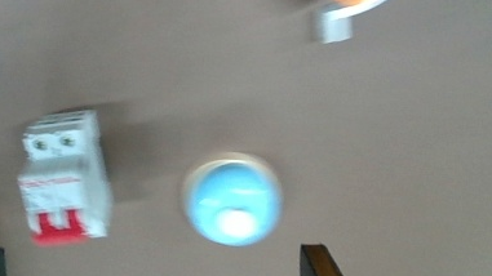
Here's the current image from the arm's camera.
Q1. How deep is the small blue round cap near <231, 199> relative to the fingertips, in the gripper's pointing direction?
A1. The small blue round cap near <231, 199> is 16.6 centimetres ahead.

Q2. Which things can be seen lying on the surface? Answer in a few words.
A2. circuit breaker, round blue object, partly visible white-and-orange object

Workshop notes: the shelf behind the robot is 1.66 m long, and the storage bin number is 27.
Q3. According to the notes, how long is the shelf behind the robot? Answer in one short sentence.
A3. The shelf behind the robot is 1.66 m long.

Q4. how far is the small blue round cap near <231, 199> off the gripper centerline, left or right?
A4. Probably 4.3 centimetres right.

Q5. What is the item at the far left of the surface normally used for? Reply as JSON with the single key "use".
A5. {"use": "cutting off power to an electrical circuit when it is overloaded or shorted"}

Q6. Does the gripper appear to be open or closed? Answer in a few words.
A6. It appears open.

